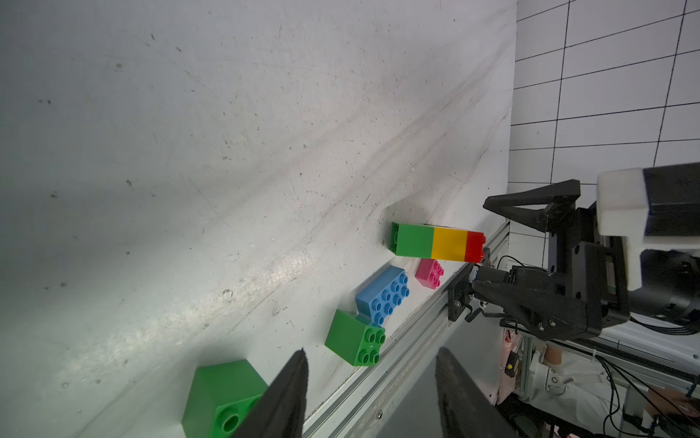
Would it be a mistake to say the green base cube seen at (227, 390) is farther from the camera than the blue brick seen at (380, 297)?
Yes.
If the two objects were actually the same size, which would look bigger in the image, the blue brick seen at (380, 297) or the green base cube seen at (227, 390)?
The green base cube.
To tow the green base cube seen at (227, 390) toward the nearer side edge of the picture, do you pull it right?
No.
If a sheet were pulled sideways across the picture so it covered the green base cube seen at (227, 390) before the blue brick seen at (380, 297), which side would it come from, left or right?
Left.
